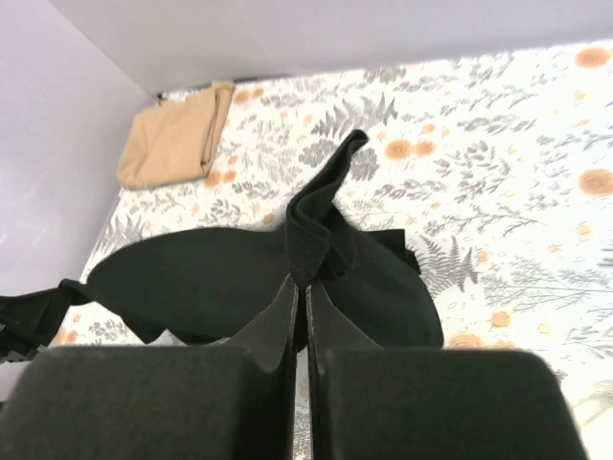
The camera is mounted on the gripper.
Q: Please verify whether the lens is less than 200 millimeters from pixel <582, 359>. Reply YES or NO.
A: NO
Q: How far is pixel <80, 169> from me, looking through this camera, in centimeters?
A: I'd estimate 81.0 centimeters.
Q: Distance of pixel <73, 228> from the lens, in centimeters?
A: Roughly 80.2 centimeters.
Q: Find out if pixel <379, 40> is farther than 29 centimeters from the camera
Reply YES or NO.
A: YES
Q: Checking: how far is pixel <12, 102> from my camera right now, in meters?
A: 0.688 meters.
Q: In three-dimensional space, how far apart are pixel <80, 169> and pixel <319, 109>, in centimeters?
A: approx 53.4 centimeters
